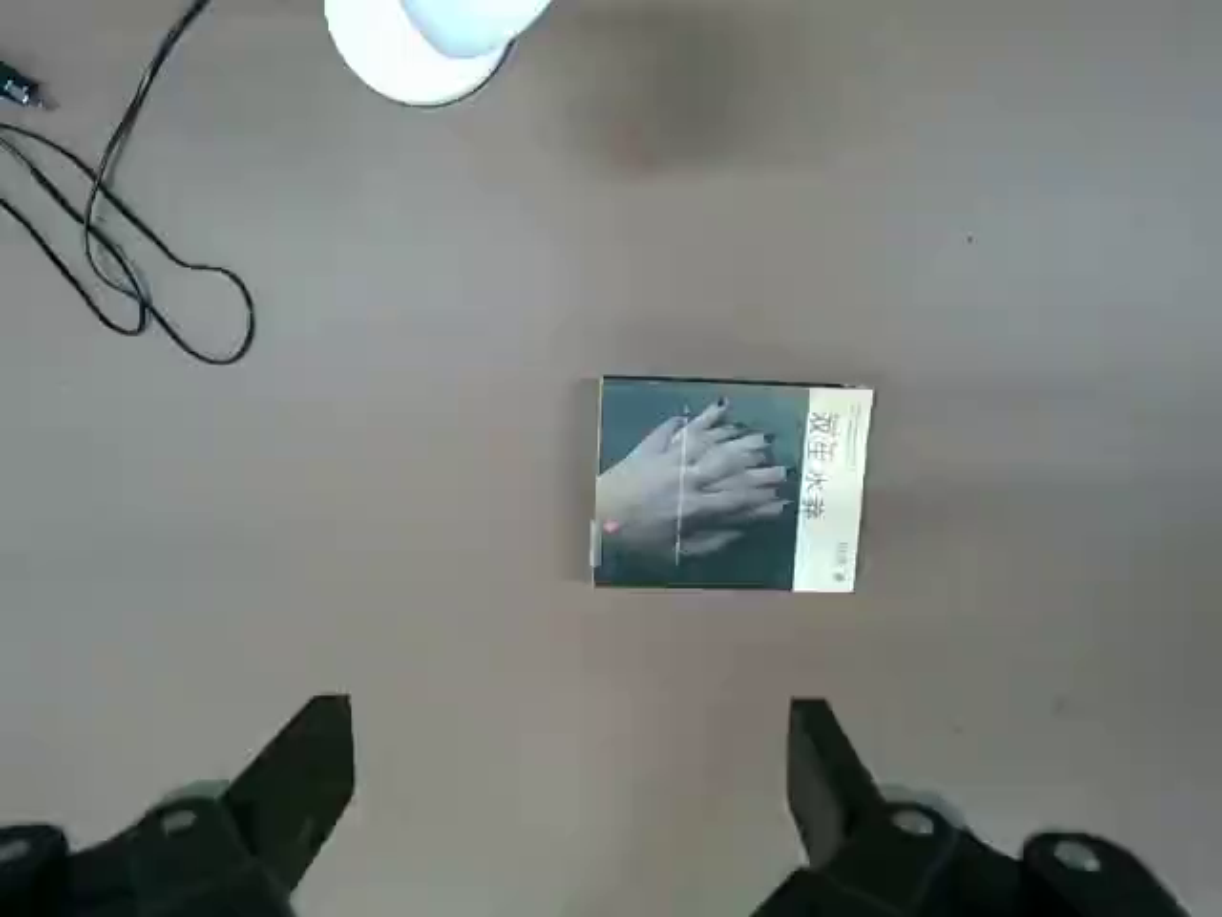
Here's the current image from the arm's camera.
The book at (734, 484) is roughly 0.209 metres across.
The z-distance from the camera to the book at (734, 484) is 0.577 metres.
